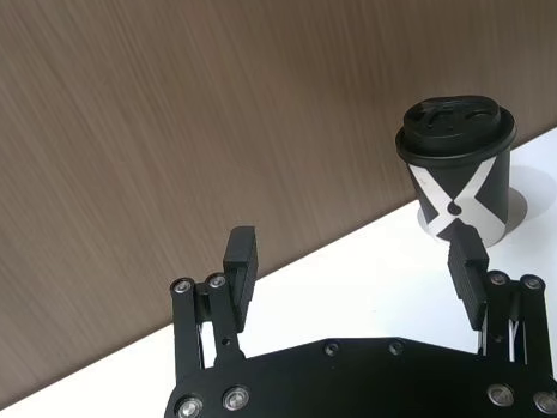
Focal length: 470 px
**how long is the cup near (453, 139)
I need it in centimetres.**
~11.4cm

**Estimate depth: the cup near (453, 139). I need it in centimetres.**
~33.0cm

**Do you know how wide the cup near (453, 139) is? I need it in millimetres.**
~76mm

